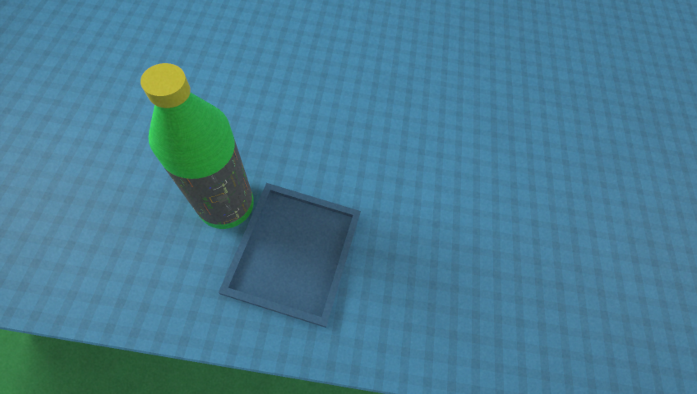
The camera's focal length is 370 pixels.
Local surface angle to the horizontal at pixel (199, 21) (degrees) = 0
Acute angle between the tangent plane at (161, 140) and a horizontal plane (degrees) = 64
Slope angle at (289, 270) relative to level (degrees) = 0
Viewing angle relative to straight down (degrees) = 25
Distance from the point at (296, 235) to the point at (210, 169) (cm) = 15
